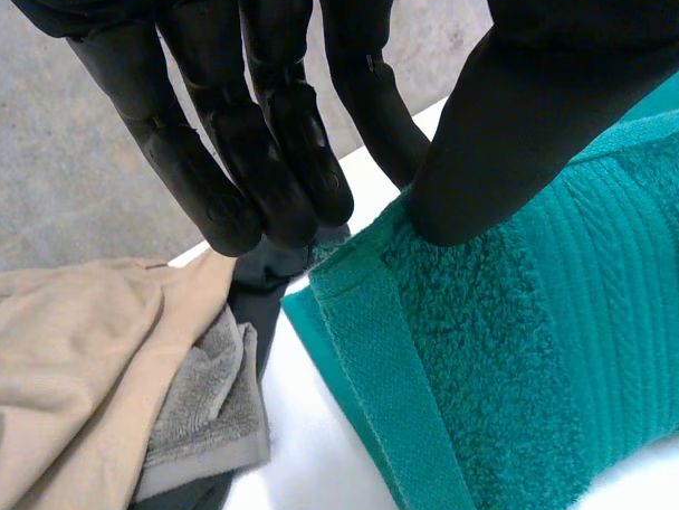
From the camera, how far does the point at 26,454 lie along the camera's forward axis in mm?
243

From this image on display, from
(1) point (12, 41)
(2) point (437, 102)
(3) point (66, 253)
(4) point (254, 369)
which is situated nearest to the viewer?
(4) point (254, 369)

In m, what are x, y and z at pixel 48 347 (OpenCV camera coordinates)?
(-0.207, 0.066, 0.309)

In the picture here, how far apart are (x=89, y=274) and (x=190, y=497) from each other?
0.259 meters

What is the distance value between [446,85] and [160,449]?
67.1cm

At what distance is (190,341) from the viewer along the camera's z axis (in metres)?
0.319

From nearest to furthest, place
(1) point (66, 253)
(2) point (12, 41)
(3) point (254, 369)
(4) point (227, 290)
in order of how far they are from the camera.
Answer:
(3) point (254, 369), (4) point (227, 290), (2) point (12, 41), (1) point (66, 253)

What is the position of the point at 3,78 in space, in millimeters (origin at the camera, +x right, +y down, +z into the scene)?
(-392, -205, 507)

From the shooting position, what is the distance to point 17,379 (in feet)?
0.918

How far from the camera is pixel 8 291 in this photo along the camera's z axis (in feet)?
1.278

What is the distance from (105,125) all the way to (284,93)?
20.81 inches

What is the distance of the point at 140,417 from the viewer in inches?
10.66

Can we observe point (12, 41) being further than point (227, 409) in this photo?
Yes

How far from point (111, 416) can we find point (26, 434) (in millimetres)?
44

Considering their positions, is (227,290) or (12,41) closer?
(227,290)

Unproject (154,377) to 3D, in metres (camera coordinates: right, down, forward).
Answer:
(-0.123, 0.082, 0.291)

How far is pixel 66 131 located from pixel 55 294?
28.3cm

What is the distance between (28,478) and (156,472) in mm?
65

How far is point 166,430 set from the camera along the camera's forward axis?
0.265 metres

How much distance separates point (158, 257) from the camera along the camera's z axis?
651 millimetres

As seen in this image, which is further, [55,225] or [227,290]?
[55,225]

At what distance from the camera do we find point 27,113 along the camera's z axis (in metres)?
0.527

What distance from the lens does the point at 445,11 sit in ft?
2.203
